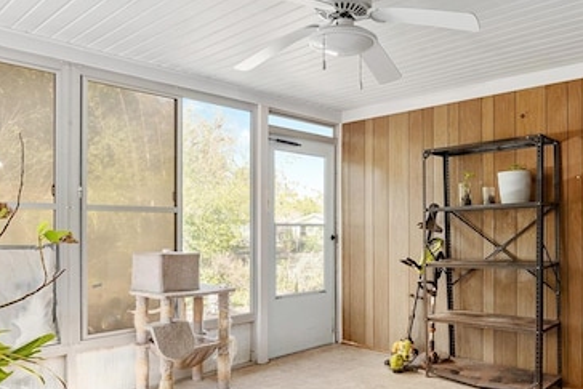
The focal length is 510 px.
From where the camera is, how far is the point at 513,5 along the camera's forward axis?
2745 millimetres

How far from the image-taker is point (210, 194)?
14.3ft

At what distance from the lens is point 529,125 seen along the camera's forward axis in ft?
12.9

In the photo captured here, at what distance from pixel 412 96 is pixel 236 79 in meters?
1.60

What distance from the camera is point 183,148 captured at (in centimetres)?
421

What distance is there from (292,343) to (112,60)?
2892mm

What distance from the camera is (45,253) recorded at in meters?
3.47

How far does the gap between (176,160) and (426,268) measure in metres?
2.29

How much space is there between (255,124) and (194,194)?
2.91ft

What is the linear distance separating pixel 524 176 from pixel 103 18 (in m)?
3.00

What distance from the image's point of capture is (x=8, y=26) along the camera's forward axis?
10.9 ft

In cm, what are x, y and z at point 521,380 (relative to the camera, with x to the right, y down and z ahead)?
(169, 136, 352)

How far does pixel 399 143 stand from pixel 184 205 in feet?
6.74

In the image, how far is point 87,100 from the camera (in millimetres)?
3759

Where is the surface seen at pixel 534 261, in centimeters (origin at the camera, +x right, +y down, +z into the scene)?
(184, 51, 369)

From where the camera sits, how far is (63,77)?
3.67 m

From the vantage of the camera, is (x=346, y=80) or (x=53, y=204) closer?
(x=53, y=204)

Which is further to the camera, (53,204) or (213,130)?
(213,130)

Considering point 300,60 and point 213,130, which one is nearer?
point 300,60

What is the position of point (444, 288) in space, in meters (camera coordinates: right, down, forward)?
(1.37, 0.84, 4.40)

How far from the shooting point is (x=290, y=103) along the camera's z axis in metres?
4.92
